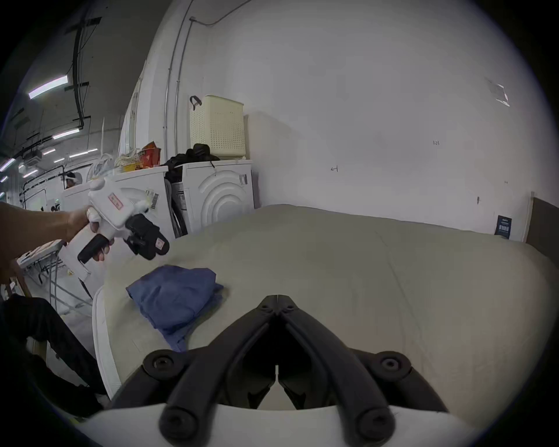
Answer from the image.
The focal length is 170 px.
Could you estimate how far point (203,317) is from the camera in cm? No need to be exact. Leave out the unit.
27
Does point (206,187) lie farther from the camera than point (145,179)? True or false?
True
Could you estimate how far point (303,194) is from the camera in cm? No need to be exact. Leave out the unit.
114
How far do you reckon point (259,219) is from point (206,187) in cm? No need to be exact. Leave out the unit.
36
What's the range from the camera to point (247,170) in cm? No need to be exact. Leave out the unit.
115
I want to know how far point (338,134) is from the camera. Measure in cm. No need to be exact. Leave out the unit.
88
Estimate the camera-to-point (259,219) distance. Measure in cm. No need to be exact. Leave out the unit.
88
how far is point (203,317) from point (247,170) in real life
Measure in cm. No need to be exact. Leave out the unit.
105
